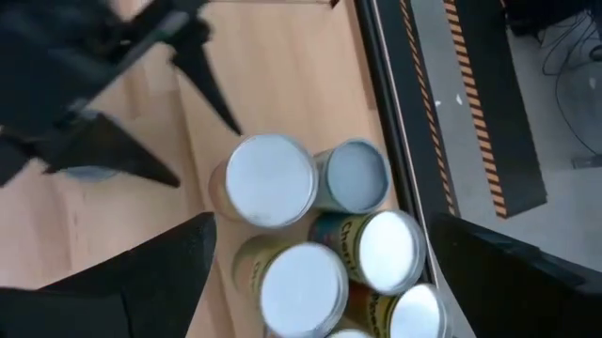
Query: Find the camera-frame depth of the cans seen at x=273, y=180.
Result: 22.5 centimetres
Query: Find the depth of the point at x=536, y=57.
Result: 215.6 centimetres
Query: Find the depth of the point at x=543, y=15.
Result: 190.5 centimetres
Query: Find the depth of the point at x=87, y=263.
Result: 29.0 centimetres
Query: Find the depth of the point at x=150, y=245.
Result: 7.7 centimetres
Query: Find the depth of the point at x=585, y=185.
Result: 224.6 centimetres
